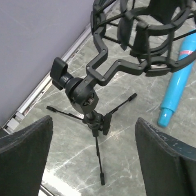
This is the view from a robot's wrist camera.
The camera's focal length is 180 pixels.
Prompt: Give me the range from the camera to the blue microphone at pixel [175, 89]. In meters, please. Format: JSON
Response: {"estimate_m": 0.371}

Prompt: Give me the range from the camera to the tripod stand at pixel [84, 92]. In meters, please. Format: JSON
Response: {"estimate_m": 0.118}

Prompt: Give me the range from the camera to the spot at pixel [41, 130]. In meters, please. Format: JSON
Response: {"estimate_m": 0.120}

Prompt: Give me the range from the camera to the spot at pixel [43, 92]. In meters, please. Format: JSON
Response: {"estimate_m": 0.415}

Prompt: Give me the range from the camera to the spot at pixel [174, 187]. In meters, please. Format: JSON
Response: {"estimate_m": 0.070}

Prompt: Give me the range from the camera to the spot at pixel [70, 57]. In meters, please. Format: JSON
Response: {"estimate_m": 0.441}

